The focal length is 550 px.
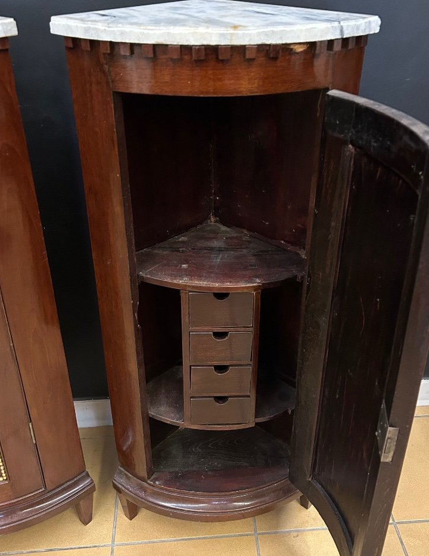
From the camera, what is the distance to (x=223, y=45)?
2.84ft

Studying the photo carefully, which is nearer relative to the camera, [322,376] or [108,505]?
[322,376]

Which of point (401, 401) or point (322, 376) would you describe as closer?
point (401, 401)

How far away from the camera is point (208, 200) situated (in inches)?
55.1

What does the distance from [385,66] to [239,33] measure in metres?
0.65

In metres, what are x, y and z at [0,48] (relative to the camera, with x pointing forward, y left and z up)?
(0.94, 0.36, 0.39)

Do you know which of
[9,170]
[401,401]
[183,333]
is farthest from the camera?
[183,333]

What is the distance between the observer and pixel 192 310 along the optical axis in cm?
118

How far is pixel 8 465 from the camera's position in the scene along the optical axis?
1278mm

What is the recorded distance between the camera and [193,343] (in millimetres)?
1226

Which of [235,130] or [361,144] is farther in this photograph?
[235,130]

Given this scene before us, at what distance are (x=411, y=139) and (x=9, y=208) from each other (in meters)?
0.73

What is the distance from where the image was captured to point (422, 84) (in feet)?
4.55

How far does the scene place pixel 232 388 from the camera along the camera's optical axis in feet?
4.21

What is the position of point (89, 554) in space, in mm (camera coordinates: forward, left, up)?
(1409, 321, -710)

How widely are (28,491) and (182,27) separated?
1.10m

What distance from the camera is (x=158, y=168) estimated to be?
4.08 feet

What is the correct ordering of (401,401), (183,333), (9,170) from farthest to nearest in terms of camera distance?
(183,333), (9,170), (401,401)

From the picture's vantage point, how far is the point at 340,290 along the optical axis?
99 cm

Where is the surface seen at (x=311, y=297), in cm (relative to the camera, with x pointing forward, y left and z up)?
(107, -19, -4)

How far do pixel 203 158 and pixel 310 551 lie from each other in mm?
1031

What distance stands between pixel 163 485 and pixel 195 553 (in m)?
0.21

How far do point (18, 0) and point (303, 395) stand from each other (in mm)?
1067
